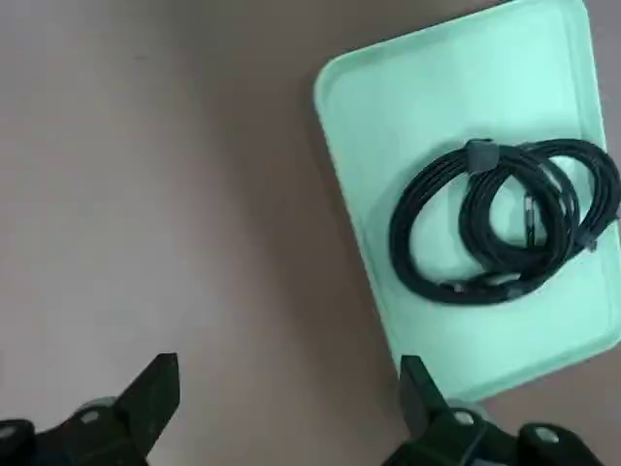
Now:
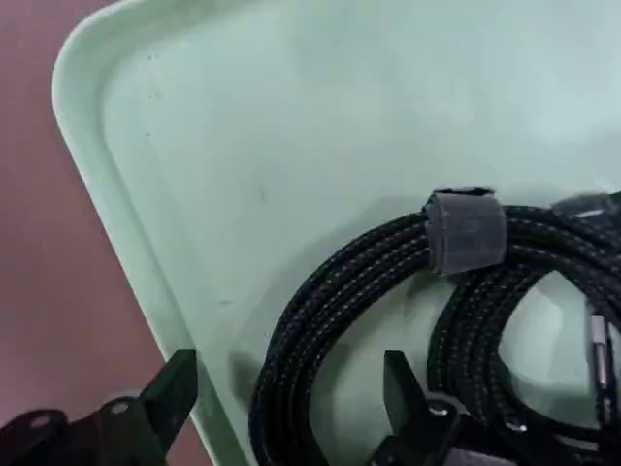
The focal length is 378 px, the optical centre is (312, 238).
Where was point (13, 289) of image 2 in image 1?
[264, 188]
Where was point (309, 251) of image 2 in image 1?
[408, 173]
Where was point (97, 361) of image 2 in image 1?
[301, 226]
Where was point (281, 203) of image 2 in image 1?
[398, 150]
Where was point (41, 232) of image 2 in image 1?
[283, 159]
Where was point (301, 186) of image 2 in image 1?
[407, 143]
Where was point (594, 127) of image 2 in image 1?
[529, 124]
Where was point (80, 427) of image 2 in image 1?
on the gripper
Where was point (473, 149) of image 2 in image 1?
[480, 130]
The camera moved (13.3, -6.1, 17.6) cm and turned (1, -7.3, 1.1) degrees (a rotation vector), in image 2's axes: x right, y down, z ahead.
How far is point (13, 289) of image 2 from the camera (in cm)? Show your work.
In image 1: (264, 188)
Lens distortion: small
With the camera's turn undone = (264, 188) rotated by (-1, 7.3, -1.1) degrees = (312, 196)
Disparity in x = 312 - 13 = 299 px
Pixels from centre = 312 - 312 = 0 px
Depth = (focal length · move right - pixels from centre · move ahead) / disparity = (378 · 13.3 - 0 · 17.6) / 299 = (5027.4 - 0) / 299 = 5027.4 / 299 = 16.8 cm
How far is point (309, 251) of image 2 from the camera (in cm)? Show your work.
In image 1: (408, 173)
Lens distortion: small
With the camera's turn undone = (408, 173) rotated by (-1, 7.3, -1.1) degrees = (460, 175)
Disparity in x = 460 - 309 = 151 px
Pixels from centre = 460 - 312 = 148 px
Depth = (focal length · move right - pixels from centre · move ahead) / disparity = (378 · 13.3 - 148 · 17.6) / 151 = (5027.4 - 2604.8) / 151 = 2422.6 / 151 = 16.0 cm
